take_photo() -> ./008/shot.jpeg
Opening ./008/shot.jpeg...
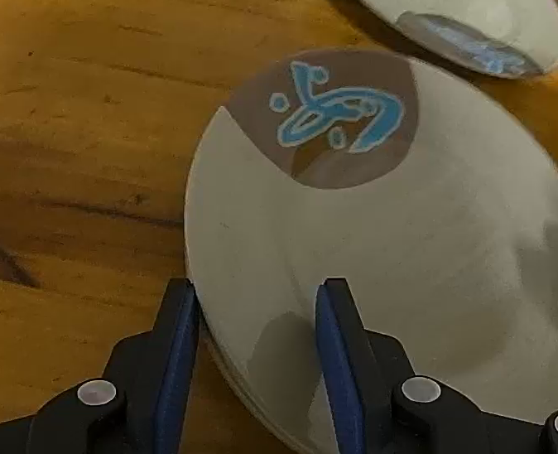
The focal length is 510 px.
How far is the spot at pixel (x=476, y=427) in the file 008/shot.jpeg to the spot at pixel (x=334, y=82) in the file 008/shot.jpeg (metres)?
0.126 metres
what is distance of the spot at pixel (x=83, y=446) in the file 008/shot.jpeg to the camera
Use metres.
0.067 metres
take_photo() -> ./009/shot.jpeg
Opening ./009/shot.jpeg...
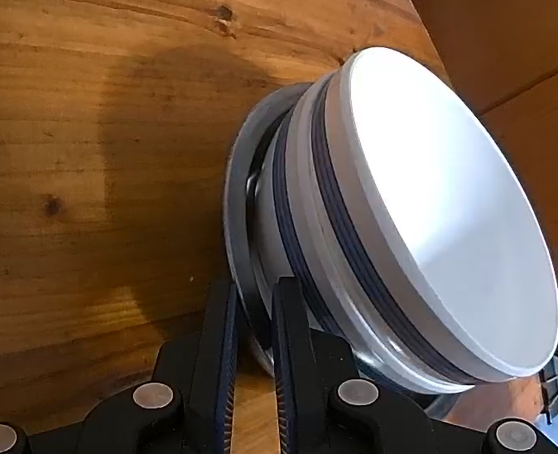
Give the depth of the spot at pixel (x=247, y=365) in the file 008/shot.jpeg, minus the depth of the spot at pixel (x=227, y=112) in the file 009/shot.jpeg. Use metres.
-0.093 metres
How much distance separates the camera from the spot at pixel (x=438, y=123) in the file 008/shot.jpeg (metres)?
0.181 metres
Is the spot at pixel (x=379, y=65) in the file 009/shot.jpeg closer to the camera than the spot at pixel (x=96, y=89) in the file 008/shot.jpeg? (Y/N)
Y
